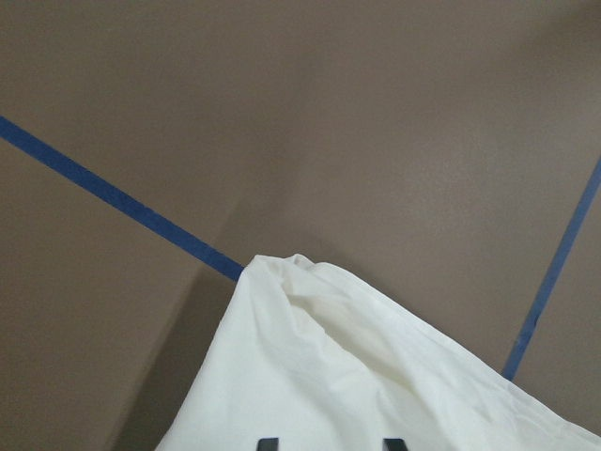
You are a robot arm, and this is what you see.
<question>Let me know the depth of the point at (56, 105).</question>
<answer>10 in.</answer>
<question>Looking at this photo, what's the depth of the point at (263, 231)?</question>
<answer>10 in.</answer>
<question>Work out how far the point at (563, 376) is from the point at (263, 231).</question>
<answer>9 in.</answer>
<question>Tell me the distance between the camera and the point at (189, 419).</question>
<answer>9 in.</answer>
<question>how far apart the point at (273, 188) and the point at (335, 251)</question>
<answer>2 in.</answer>
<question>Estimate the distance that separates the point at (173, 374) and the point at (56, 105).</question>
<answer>6 in.</answer>
